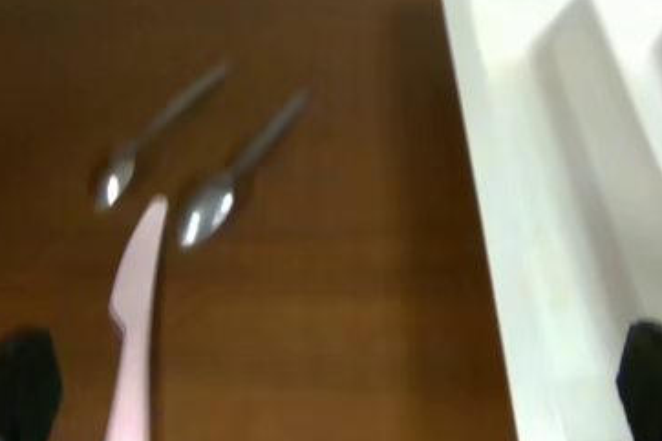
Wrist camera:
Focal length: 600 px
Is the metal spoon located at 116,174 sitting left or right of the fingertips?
Left, no doubt.
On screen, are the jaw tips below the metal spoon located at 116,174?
Yes.
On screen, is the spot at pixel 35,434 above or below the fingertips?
The spot at pixel 35,434 appears below the fingertips in the picture.
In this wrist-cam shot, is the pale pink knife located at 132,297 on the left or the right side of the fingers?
The answer is left.
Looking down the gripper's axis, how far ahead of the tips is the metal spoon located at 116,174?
Roughly 25.5 cm.
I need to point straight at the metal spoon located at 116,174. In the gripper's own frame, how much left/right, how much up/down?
To line the gripper up with the metal spoon located at 116,174 in its own frame, it should move 14.3 cm left and 10.7 cm down.
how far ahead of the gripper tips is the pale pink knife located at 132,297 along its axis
Something like 17.7 cm.
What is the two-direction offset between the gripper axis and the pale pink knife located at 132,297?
It's 11.2 cm left and 13.9 cm down in the gripper's frame.
